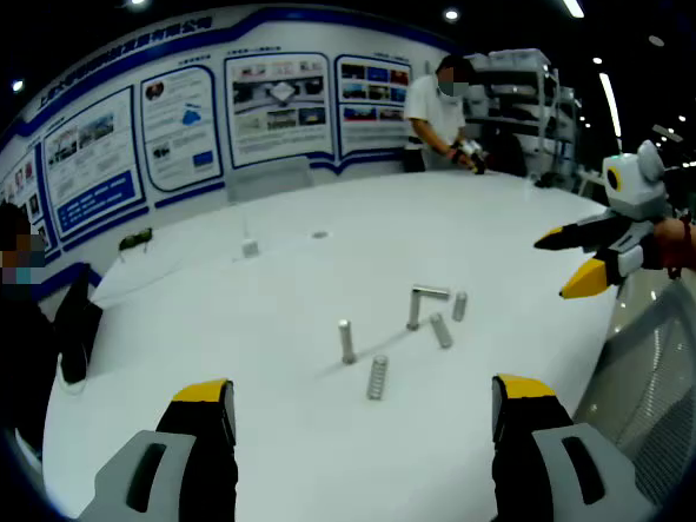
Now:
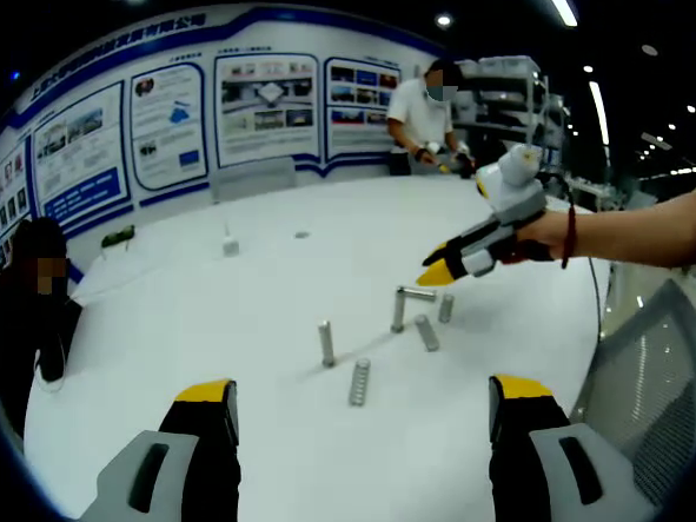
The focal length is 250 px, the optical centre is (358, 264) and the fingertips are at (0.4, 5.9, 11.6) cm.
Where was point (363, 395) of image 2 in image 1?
[380, 390]
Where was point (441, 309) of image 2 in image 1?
[454, 307]
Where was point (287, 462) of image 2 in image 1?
[306, 455]
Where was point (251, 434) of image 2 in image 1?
[270, 429]
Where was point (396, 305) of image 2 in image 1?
[411, 304]
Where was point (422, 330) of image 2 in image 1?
[436, 328]
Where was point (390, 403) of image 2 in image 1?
[406, 399]
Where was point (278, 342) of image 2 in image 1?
[298, 341]
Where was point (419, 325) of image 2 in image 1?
[434, 323]
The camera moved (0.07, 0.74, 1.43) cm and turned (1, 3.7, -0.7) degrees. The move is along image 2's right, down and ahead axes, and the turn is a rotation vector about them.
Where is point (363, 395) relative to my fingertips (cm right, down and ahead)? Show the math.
In image 1: (380, 390)
Lens distortion: small
With the camera's turn undone = (380, 390) rotated by (-1, -3.7, 0.7) degrees = (362, 395)
Disparity in x = 362 − 363 = -1 px, too small to triangulate
Depth by eye ≈ 21.8 cm
Right of the camera ≈ 0.5 cm
Down from the camera ≈ 12.7 cm
From the fingertips = (right, down, depth) − fingertips = (0.5, 12.7, 21.8) − (0.4, 5.9, 11.6) = (0.1, 6.8, 10.2) cm
If I closed now, would that point be between the fingertips? no
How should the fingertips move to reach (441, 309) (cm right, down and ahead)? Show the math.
In image 1: (454, 307)
Lens distortion: small
With the camera's turn undone = (454, 307) rotated by (-1, -3.7, 0.7) degrees = (436, 312)
Disparity in x = 436 − 441 = -5 px, too small to triangulate
Depth by eye ≈ 32.4 cm
Right of the camera ≈ 11.3 cm
Down from the camera ≈ 6.1 cm
From the fingertips = (right, down, depth) − fingertips = (11.3, 6.1, 32.4) − (0.4, 5.9, 11.6) = (10.9, 0.2, 20.8) cm
If I closed now, would that point be between the fingertips? no
